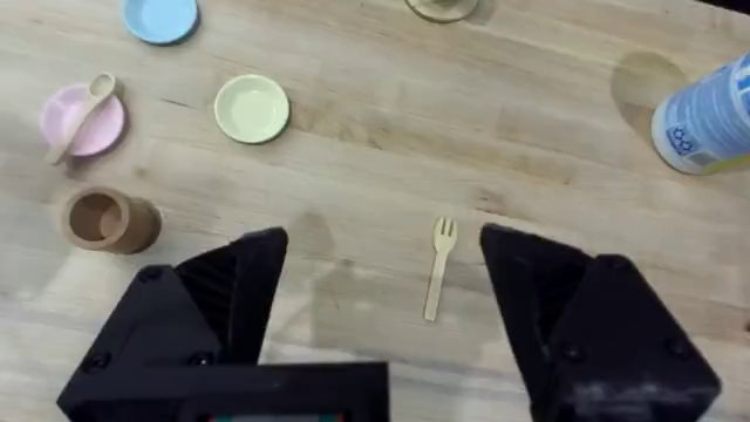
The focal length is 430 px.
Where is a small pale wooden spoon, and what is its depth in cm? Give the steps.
Location: (102, 87)
Edges: (47, 162), (111, 75)
Size in pixels = √((111 - 47)² + (162 - 75)²) = 108 px
Physical size ≈ 11.2 cm
Distance from the camera = focal length · physical size / size in pixels = 430 · 11.2 / 108 = 44.6 cm
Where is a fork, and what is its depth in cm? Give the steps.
Location: (447, 230)
Edges: (435, 320), (447, 218)
Size in pixels = √((447 - 435)² + (320 - 218)²) = 103 px
Physical size ≈ 11.2 cm
Distance from the camera = focal length · physical size / size in pixels = 430 · 11.2 / 103 = 46.8 cm
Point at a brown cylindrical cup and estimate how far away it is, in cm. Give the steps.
Location: (110, 220)
Edges: (106, 251), (116, 191)
Size in pixels = √((116 - 106)² + (251 - 191)²) = 61 px
Physical size ≈ 5.5 cm
Distance from the camera = focal length · physical size / size in pixels = 430 · 5.5 / 61 = 38.8 cm
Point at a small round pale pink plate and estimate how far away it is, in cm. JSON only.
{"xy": [100, 133], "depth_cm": 44.8}
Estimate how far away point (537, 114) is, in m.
0.524
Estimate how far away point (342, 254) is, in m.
0.461
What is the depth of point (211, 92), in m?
0.478
